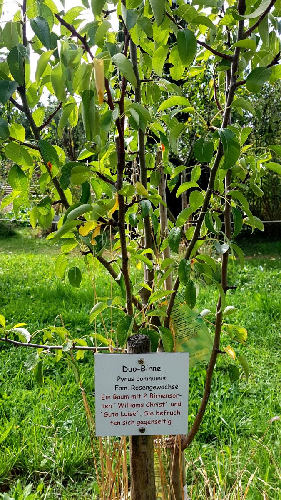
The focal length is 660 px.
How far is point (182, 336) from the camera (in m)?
1.505
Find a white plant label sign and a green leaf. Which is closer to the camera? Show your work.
White plant label sign: pixel (141, 393), depth ~ 127.6 cm
Green leaf: pixel (89, 114), depth ~ 96.8 cm
Depths: 96.8 < 127.6
Answer: green leaf
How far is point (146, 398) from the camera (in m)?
1.280
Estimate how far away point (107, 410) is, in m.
1.277
